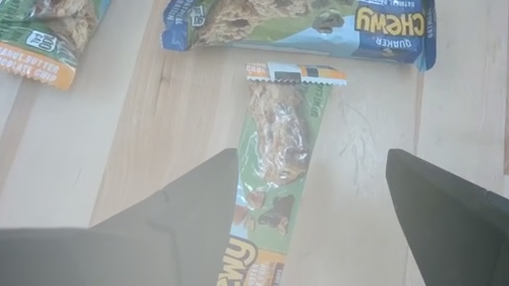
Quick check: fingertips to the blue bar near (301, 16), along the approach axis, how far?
5.1 cm
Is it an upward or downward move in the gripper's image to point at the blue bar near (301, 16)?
up
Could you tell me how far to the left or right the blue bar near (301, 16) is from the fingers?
left by 0.2 cm
